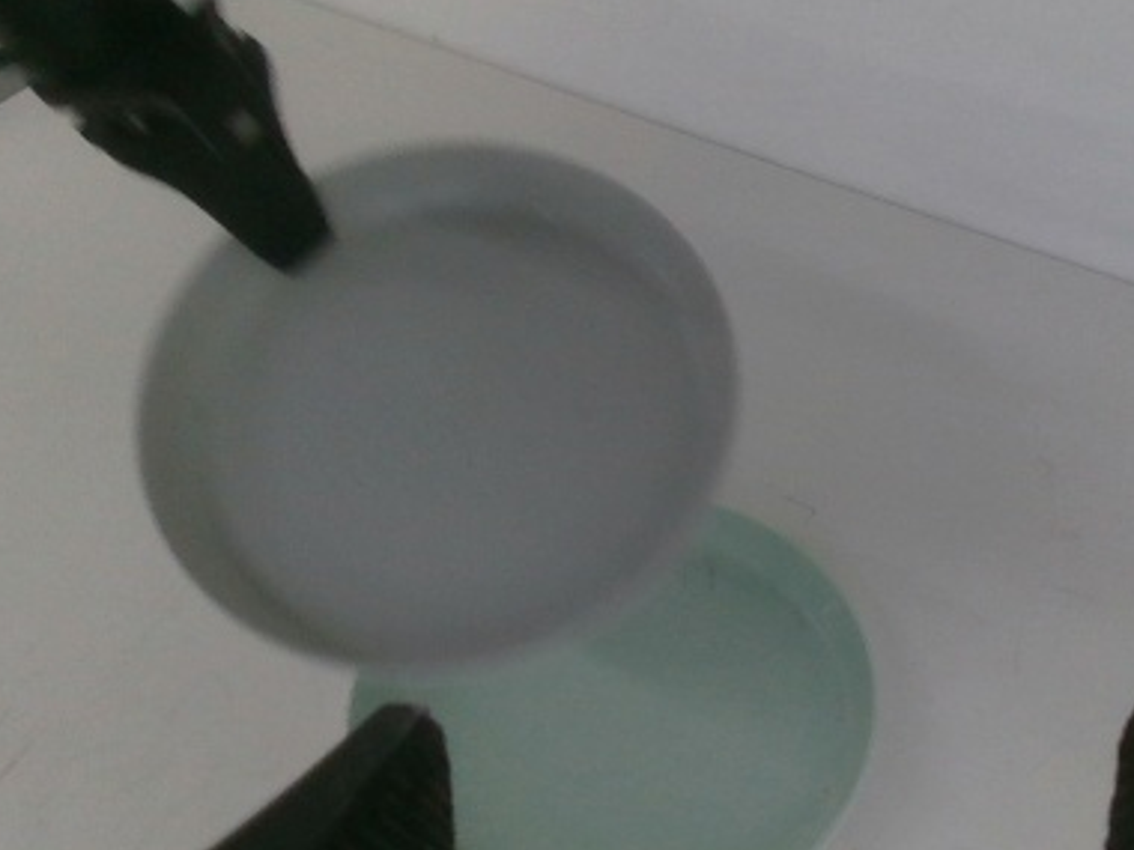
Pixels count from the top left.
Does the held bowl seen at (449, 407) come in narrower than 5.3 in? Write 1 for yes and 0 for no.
0
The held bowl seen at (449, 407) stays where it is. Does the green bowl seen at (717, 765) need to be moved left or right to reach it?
left
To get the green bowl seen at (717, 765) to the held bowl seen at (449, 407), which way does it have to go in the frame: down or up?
up
